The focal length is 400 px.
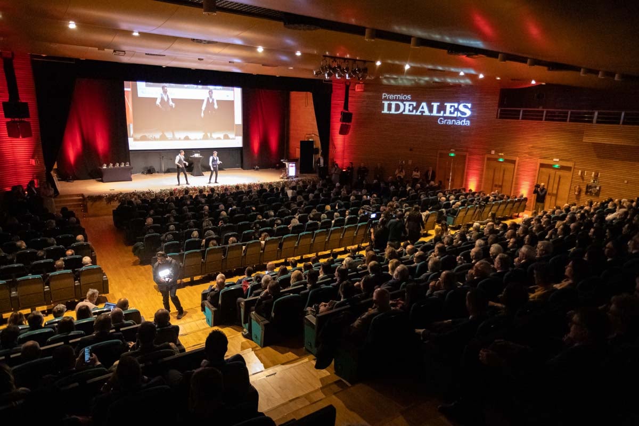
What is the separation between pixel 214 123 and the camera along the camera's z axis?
69.3 feet

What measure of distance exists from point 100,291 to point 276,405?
548 centimetres

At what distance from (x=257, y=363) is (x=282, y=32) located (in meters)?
6.16

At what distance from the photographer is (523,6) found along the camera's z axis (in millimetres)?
3957

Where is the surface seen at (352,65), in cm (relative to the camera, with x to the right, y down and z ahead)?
(104, -471, 1290)

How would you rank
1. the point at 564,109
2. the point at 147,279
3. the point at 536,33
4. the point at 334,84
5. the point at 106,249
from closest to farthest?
the point at 536,33 < the point at 147,279 < the point at 106,249 < the point at 564,109 < the point at 334,84

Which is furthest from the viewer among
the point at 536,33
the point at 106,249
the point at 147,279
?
the point at 106,249

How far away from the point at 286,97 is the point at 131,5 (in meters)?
18.1

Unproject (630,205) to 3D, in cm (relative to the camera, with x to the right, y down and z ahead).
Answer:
(817, -19, 1062)

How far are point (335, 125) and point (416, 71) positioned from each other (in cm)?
867

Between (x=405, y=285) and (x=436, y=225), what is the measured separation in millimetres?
6703

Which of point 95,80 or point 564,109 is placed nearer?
point 564,109

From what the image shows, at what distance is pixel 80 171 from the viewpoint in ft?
59.9

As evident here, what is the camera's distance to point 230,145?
22203 mm

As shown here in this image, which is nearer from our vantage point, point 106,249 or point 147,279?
point 147,279

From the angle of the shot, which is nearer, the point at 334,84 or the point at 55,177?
the point at 55,177

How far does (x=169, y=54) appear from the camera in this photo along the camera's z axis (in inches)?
473

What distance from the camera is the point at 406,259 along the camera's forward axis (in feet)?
24.4

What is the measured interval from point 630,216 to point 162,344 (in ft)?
34.3

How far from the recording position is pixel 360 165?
21.4 metres

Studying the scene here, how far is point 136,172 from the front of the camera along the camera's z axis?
2011 cm

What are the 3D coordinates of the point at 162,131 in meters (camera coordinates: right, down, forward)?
(-7.64, -3.94, 19.66)

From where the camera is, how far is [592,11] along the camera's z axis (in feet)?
12.5
